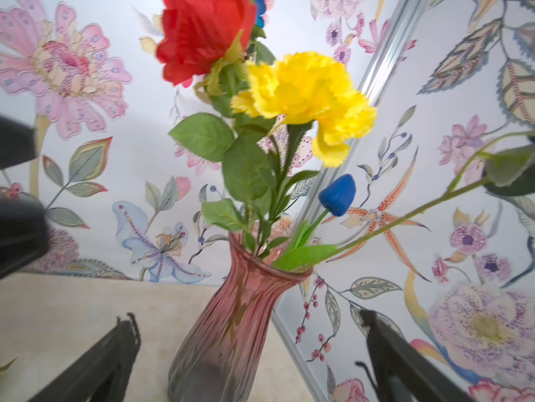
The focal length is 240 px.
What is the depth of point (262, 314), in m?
0.247
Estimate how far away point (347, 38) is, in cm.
45.2
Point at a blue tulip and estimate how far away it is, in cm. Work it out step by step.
Pixel: (336, 197)
Opposite edges: (325, 208), (355, 185)
Apparent size = sqrt((355 - 325)**2 + (208 - 185)**2) = 38 px
True size ~ 3.9 cm
Distance from the camera = focal length * true size / apparent size = 240 * 3.9 / 38 = 24.6 cm
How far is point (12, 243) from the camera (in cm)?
6.2
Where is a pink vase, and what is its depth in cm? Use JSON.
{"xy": [212, 372], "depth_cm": 26.0}
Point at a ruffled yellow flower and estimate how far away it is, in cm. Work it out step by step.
Pixel: (301, 88)
Opposite edges: (247, 63), (365, 134)
Apparent size = sqrt((365 - 247)**2 + (134 - 63)**2) = 138 px
True size ~ 7.0 cm
Distance from the camera = focal length * true size / apparent size = 240 * 7.0 / 138 = 12.2 cm
